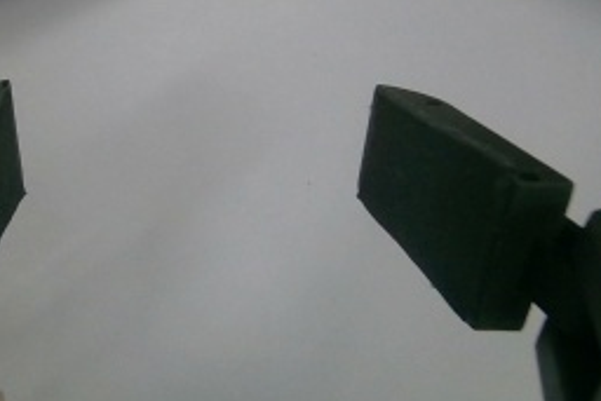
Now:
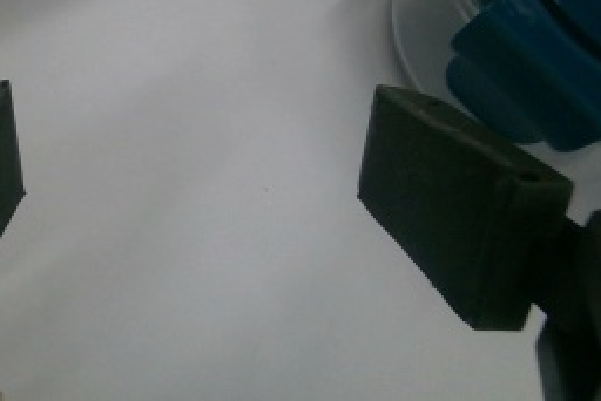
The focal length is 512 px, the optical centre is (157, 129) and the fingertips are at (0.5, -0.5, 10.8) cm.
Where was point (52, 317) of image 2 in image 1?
[65, 316]
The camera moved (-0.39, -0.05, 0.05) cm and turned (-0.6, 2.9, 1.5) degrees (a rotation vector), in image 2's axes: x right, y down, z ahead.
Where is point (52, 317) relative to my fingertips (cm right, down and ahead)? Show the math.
Same point in image 1: (65, 316)
Lens distortion: small
Corrected for the turn = (65, 316) rotated by (0.6, -2.9, -1.5) degrees = (43, 315)
Disparity in x = 43 - 52 = -9 px, too small to triangulate
Depth by eye: about 15.5 cm
Right of the camera = (x - centre x) * depth / focal length = (52 - 157) * 15.5 / 512 = -3.2 cm
Down from the camera = (y - centre y) * depth / focal length = (317 - 129) * 15.5 / 512 = 5.7 cm
Offset = (right, down, depth) - fingertips = (-3.2, 5.7, 15.5) - (0.5, -0.5, 10.8) = (-3.7, 6.2, 4.7) cm
Between the fingers? no
